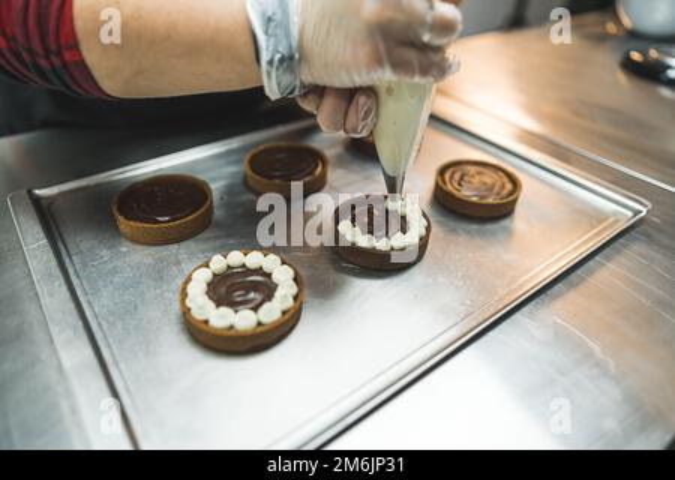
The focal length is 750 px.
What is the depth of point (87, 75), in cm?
53.4
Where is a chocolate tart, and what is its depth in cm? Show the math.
Pixel: (242, 299)
Opposite edges: (183, 317), (303, 300)
Apparent size = sqrt((303 - 183)^2 + (317 - 300)^2) = 121 px
True size: about 8.1 cm
Distance from the camera = focal length * true size / apparent size = 750 * 8.1 / 121 = 50.2 cm
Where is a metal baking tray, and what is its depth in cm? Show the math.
Pixel: (338, 303)
Opposite edges: (50, 321), (648, 209)
Apparent size = sqrt((648 - 50)^2 + (321 - 209)^2) = 608 px
True size: about 44.0 cm
Distance from the camera = focal length * true size / apparent size = 750 * 44.0 / 608 = 54.3 cm
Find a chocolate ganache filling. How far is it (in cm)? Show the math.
Pixel: (161, 200)
Opposite edges: (117, 206), (206, 195)
Apparent size = sqrt((206 - 117)^2 + (206 - 195)^2) = 90 px
True size: about 7.1 cm
Distance from the camera = focal length * true size / apparent size = 750 * 7.1 / 90 = 59.2 cm
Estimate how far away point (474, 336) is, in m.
0.520
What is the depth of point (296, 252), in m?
0.590
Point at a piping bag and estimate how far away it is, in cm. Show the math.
Pixel: (401, 128)
Opposite edges: (390, 195), (408, 81)
Apparent size = sqrt((408 - 390)^2 + (195 - 81)^2) = 115 px
True size: about 8.2 cm
Distance from the camera = focal length * true size / apparent size = 750 * 8.2 / 115 = 53.5 cm
